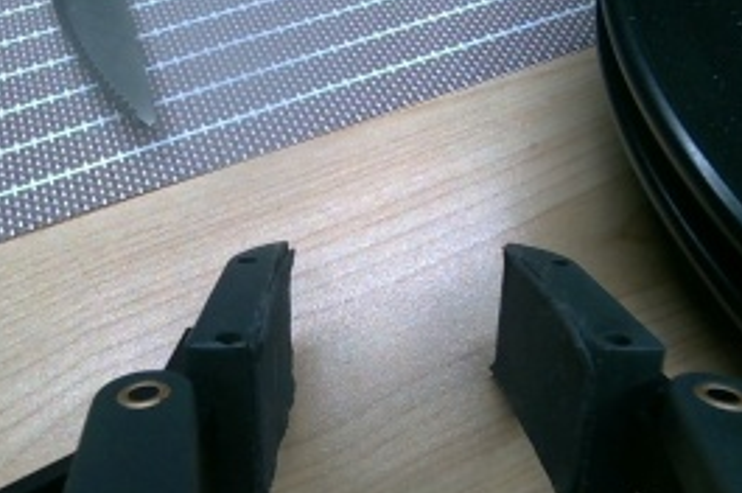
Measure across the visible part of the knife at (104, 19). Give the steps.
Actual size ~ 1.7 cm
Endpoints: (65, 32), (130, 12)
Size in the image = sqrt((130 - 65)**2 + (32 - 12)**2) = 68 px
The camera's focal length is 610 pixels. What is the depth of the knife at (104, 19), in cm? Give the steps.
Depth = focal length * actual size / size in the image = 610 * 1.7 / 68 = 15.2 cm
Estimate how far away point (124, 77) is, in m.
0.142
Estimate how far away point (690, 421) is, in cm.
6.1
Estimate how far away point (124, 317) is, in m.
0.118
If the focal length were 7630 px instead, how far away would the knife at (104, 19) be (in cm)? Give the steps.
Depth = focal length * actual size / size in the image = 7630 * 1.7 / 68 = 190.8 cm
